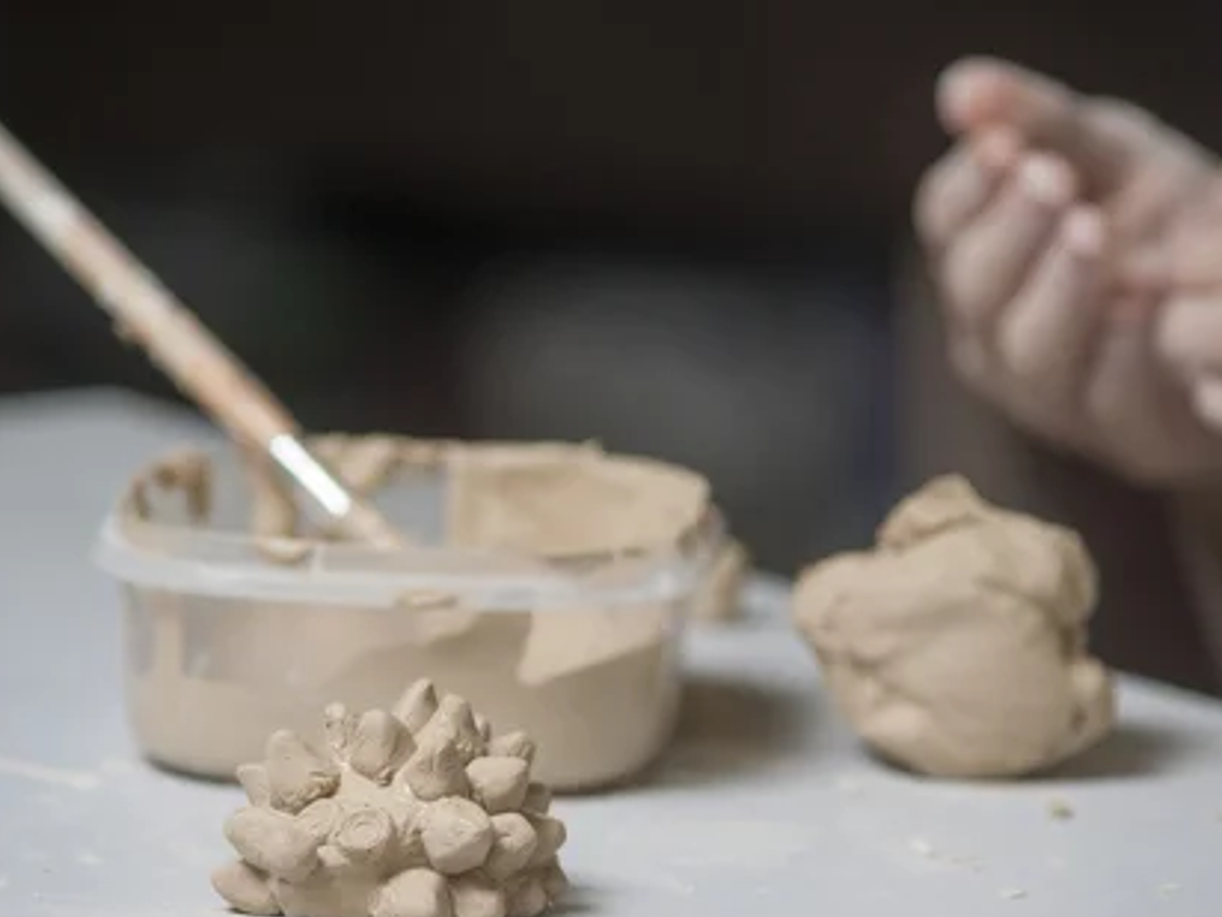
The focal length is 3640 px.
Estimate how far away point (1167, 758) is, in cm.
91.3
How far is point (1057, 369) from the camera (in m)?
1.15
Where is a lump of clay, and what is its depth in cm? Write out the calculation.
Location: (395, 826)
Endpoints: (223, 829), (559, 820)
Size in the image = √((559 - 223)² + (829 - 820)²) = 336 px
Physical size ≈ 7.0 cm
Distance from the camera = focal length · physical size / size in the image = 3640 · 7.0 / 336 = 75.8 cm
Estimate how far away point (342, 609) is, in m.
0.85
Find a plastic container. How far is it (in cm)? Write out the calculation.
Location: (392, 633)
Endpoints: (126, 621), (677, 651)
Size in the image = √((677 - 126)² + (651 - 621)²) = 552 px
Physical size ≈ 13.0 cm
Distance from the camera = focal length · physical size / size in the image = 3640 · 13.0 / 552 = 85.7 cm
